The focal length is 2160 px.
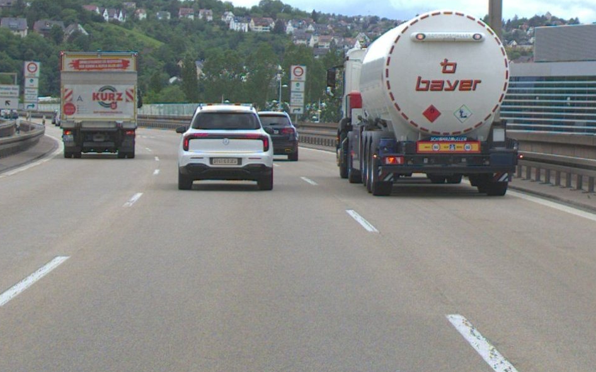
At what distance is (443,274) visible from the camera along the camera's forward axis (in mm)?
20887

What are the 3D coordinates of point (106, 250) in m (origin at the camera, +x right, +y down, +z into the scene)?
(-2.12, 0.71, 23.88)

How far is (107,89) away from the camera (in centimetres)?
7073

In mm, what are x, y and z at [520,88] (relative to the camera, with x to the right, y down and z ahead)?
(3935, -1718, 38091)

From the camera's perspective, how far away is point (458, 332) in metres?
15.3

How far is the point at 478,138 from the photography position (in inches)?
1486

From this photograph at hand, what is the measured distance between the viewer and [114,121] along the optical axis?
232 feet

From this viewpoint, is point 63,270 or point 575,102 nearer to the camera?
point 63,270

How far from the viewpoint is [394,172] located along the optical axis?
131 feet

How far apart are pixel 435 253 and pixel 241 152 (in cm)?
1721

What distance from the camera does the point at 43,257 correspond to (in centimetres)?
2277

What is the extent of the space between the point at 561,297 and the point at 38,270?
5.34 meters

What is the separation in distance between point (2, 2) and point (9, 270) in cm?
3955

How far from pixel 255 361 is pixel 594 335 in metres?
2.87

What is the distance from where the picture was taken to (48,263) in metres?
21.7

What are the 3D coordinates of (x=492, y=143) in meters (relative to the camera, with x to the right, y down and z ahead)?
(3.42, -0.74, 37.95)

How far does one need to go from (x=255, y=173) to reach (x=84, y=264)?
19.6 m

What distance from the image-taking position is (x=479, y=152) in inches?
1481

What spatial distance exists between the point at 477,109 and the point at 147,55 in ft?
111
